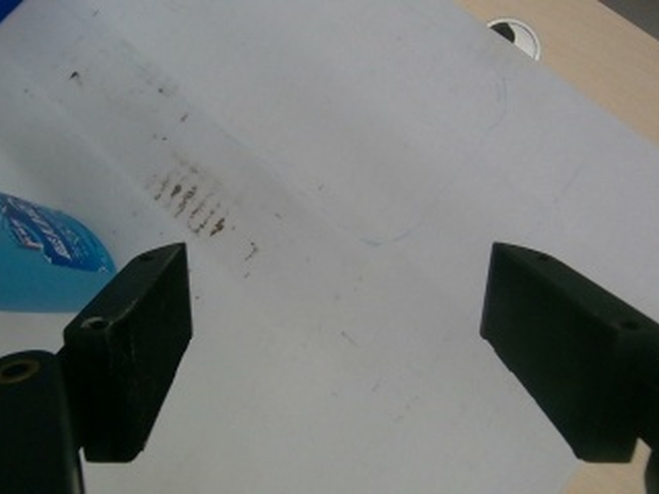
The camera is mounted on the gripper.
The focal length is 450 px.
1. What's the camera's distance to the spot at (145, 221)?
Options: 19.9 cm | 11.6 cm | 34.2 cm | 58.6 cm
34.2 cm
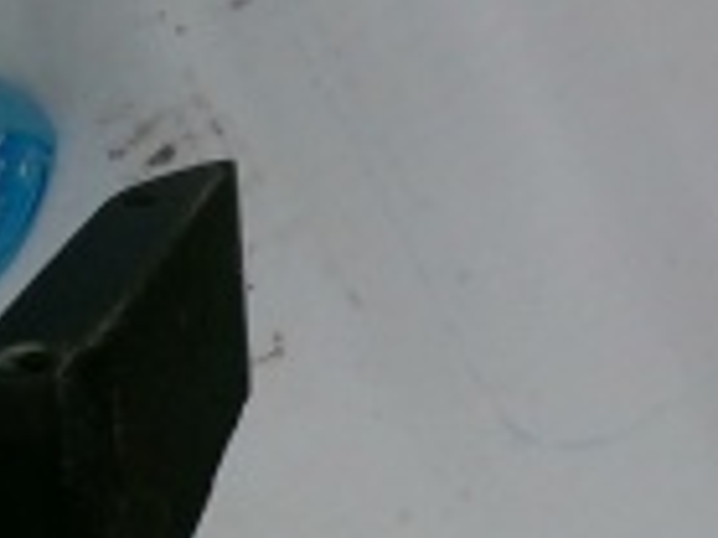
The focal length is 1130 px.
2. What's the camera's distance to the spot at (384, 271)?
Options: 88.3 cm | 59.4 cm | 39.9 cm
39.9 cm
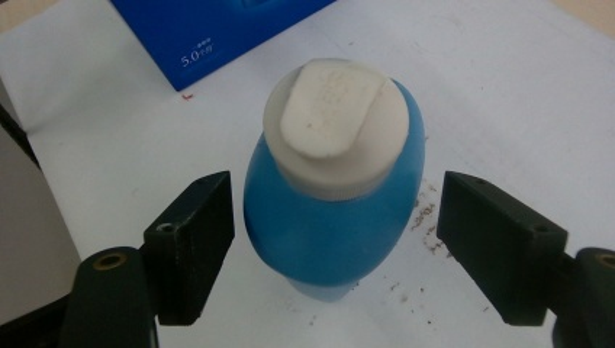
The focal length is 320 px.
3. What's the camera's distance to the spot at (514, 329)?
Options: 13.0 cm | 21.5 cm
21.5 cm
